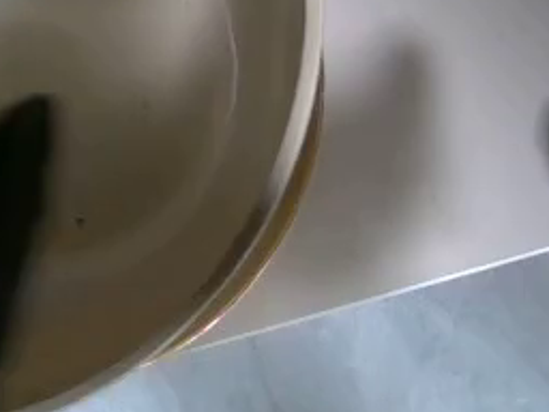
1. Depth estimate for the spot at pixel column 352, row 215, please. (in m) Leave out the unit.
0.187
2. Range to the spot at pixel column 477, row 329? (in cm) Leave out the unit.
17.7
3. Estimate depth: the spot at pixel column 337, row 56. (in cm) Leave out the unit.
19.2
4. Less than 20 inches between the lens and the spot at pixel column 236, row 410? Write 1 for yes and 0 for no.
1
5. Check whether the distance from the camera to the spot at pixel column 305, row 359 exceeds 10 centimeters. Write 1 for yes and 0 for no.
1
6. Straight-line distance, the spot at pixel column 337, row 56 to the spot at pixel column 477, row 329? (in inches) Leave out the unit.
3.1
